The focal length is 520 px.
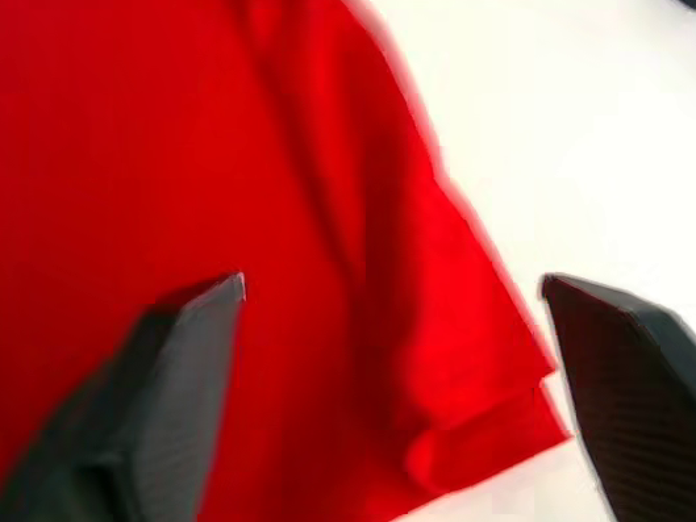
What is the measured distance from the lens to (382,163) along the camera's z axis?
0.182 metres

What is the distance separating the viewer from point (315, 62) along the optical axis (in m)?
0.197

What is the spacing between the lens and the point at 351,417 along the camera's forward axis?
13.4cm

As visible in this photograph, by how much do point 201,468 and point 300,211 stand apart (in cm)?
10.1

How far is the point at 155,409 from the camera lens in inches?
2.48

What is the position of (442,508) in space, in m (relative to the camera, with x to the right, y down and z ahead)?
(0.024, 0.061, 0.129)

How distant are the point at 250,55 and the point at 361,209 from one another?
78 millimetres

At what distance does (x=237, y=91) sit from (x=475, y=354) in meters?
0.123

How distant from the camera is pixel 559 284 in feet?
0.312

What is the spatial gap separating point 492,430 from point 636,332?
0.084 metres

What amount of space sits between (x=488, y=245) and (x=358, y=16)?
0.116m

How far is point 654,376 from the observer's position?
65 mm

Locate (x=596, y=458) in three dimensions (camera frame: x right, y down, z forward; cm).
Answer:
(4.0, 3.2, 8.3)

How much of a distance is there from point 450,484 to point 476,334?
0.044 m

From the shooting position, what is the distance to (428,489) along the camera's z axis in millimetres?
130

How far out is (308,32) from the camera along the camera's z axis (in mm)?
203

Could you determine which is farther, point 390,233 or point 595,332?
point 390,233

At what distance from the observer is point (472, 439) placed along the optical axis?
0.141 meters

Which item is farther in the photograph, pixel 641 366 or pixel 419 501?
pixel 419 501

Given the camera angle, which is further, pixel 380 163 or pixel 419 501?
pixel 380 163

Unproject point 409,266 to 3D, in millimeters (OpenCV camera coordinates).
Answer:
(19, 2, 159)

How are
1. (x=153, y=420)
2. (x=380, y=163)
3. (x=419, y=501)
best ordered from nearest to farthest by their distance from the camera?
(x=153, y=420)
(x=419, y=501)
(x=380, y=163)

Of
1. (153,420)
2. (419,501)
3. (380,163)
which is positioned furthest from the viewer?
(380,163)
